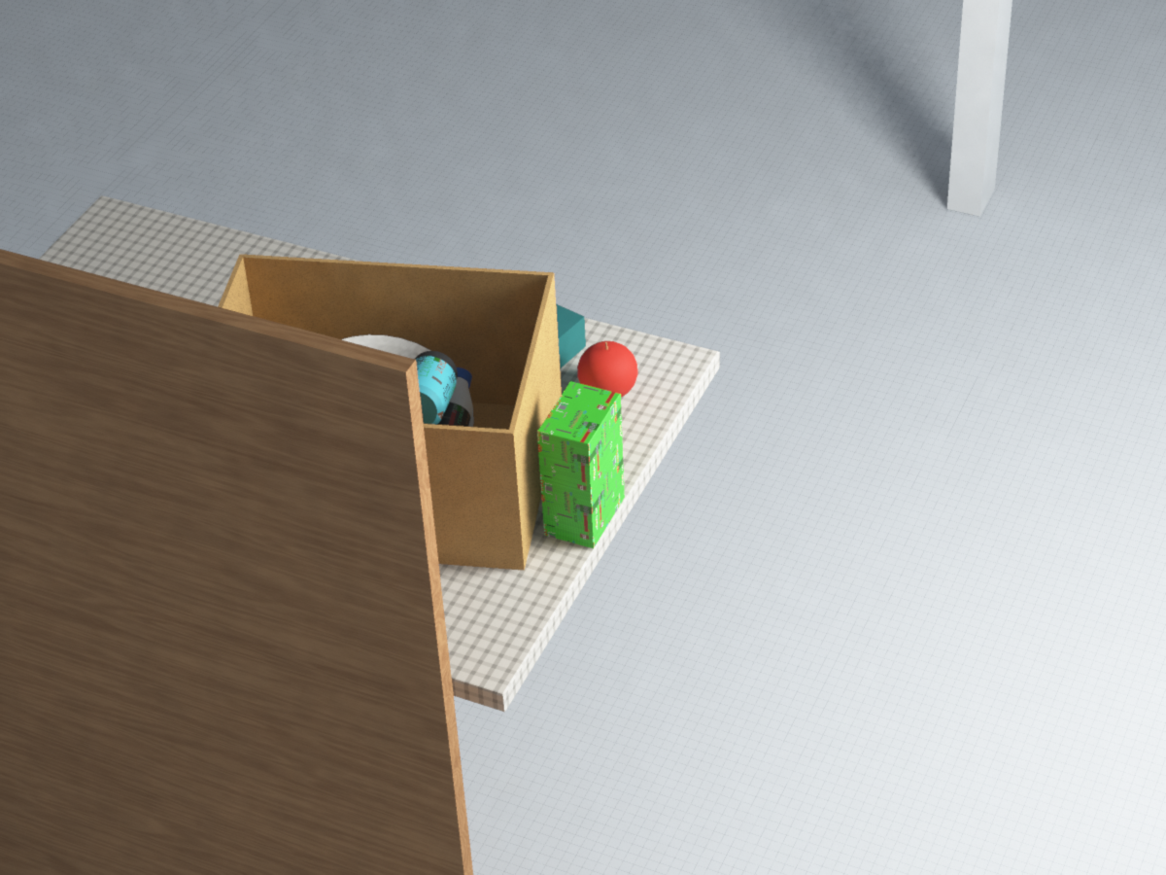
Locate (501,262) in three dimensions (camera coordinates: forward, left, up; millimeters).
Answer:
(4425, 151, 327)

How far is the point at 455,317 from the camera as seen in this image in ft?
9.80

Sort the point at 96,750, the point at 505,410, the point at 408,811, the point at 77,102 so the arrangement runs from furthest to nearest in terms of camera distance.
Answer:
the point at 77,102 → the point at 505,410 → the point at 96,750 → the point at 408,811

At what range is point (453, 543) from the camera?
283.7 centimetres

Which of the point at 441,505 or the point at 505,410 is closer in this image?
the point at 441,505

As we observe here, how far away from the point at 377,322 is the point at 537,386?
0.891 ft

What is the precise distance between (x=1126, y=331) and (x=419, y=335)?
5.477 feet

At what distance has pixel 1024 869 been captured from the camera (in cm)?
333.1

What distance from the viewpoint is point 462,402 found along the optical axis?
2.89 m

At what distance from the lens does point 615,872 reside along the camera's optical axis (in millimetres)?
3356

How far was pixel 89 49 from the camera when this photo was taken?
503.6cm

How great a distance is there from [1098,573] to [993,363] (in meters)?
0.53

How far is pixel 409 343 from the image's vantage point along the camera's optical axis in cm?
298.2

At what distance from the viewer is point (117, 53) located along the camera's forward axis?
501.7 cm

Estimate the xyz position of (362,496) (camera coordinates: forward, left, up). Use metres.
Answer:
(2.345, 0.218, -0.058)

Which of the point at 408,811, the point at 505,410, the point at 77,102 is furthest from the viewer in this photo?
the point at 77,102

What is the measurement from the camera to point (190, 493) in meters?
2.46

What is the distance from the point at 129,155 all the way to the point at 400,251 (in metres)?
0.66

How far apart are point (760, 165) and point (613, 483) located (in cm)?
186.2

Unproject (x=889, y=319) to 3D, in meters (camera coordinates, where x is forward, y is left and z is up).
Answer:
(4.254, -0.550, 0.212)

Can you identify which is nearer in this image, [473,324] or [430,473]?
[430,473]

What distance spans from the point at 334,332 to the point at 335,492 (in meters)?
0.70

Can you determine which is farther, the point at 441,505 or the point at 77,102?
the point at 77,102
